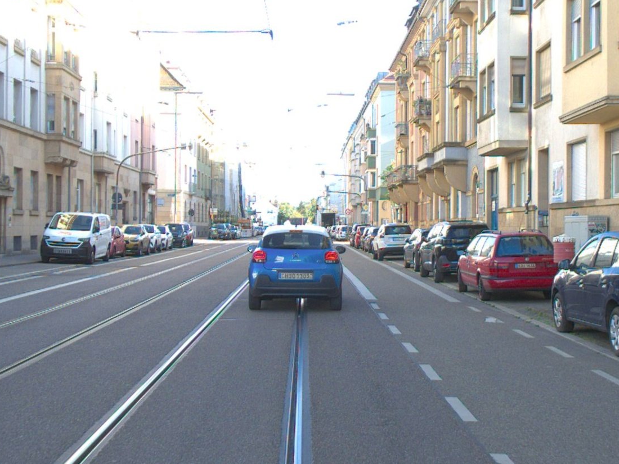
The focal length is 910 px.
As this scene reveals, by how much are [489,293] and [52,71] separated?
99.2 ft

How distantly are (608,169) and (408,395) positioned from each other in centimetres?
1647

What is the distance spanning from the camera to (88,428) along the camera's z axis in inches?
274

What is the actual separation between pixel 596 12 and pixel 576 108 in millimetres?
2232

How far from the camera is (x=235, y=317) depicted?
15.0 meters

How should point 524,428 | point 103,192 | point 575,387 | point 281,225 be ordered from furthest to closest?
point 103,192 → point 281,225 → point 575,387 → point 524,428

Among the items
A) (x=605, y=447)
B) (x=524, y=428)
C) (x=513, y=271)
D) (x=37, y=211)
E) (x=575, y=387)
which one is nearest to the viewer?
(x=605, y=447)

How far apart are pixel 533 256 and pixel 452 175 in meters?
24.3

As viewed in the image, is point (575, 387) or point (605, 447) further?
point (575, 387)

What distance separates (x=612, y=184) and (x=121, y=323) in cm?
1399

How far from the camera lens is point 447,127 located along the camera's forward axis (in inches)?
1917

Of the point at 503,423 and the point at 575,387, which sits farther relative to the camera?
the point at 575,387

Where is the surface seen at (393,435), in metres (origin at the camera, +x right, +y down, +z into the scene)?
(0.61, 1.42, 6.68)

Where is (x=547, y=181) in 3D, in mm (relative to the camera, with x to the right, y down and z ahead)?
(7843, -1595, 29712)

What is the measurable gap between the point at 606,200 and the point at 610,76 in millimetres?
3943

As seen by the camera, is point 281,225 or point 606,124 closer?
point 281,225

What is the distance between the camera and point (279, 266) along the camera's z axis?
15.5m

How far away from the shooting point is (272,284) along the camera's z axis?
1545 centimetres

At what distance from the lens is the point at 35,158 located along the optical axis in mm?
41749

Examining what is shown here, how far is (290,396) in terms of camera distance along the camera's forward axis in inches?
324

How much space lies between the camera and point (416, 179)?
200 ft

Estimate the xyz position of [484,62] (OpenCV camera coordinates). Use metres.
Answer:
(6.49, -5.96, 33.32)

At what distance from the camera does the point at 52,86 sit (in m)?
43.5
